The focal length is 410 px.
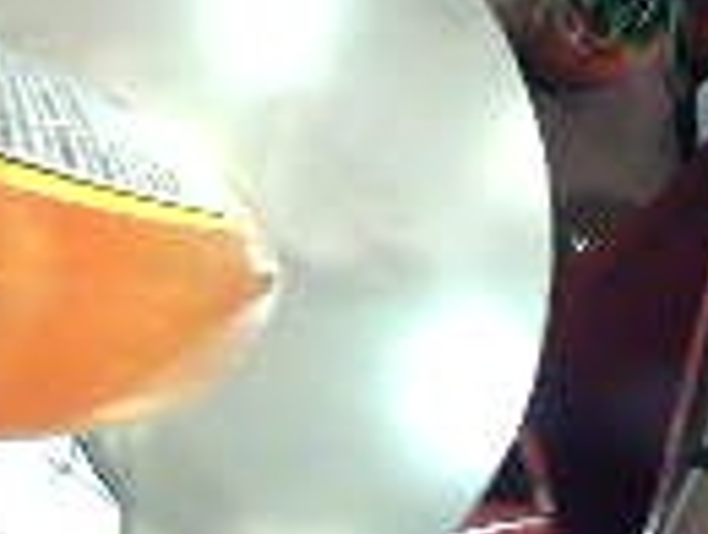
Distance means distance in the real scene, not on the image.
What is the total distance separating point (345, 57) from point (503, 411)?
0.261 m

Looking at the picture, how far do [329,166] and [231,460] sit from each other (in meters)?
0.193

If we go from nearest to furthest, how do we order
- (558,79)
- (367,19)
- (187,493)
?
1. (187,493)
2. (367,19)
3. (558,79)

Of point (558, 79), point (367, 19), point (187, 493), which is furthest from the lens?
point (558, 79)

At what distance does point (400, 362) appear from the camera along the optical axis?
0.262m

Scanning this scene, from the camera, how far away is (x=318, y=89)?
0.263m

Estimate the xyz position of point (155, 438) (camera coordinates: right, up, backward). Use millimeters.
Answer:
(-113, -112, -232)

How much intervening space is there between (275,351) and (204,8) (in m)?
0.251

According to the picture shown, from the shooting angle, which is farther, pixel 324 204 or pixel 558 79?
pixel 558 79

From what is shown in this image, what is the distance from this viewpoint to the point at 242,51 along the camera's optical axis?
25.5 centimetres

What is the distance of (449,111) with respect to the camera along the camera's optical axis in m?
0.279

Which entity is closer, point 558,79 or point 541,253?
point 541,253

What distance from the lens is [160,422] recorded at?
23.3 cm

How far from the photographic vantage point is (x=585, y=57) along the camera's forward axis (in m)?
0.957

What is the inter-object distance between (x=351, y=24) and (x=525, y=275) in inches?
8.43

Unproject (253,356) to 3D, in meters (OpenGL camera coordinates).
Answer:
(-0.057, -0.055, -0.246)

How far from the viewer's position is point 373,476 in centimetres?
25.6

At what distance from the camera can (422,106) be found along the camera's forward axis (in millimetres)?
275

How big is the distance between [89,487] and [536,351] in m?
0.283

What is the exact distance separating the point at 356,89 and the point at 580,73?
42.02 inches

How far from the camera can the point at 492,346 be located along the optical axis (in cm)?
27.3

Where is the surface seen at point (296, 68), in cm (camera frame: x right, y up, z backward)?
(-3.5, 13.6, -26.1)
